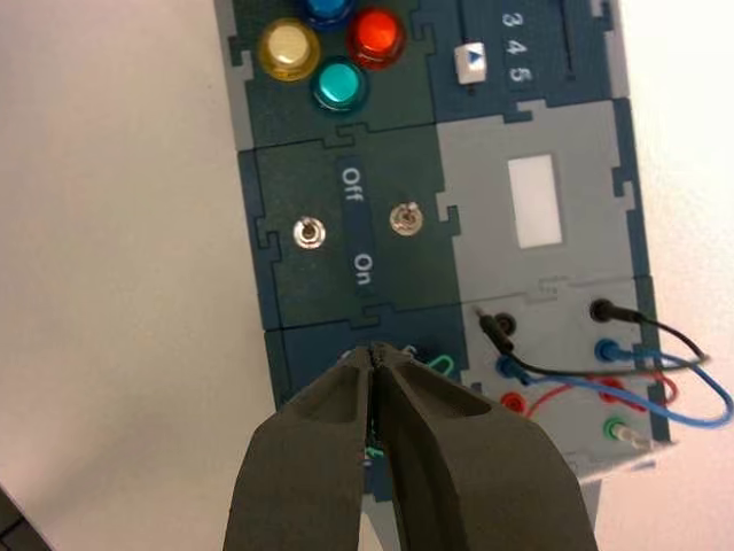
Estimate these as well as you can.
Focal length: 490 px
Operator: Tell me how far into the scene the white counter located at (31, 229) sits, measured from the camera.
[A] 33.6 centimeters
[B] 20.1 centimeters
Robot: [A]
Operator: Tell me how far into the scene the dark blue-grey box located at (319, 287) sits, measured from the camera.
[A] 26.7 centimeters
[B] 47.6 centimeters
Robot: [A]
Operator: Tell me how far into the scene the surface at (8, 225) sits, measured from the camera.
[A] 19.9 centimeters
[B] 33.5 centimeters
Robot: [B]
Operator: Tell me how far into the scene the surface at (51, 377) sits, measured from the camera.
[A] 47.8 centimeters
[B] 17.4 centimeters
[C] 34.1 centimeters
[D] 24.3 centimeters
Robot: [C]
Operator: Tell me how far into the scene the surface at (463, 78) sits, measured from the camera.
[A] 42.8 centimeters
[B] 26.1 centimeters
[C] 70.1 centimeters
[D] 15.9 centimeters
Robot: [B]
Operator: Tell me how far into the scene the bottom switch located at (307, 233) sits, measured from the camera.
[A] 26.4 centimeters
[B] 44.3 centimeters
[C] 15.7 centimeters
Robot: [A]
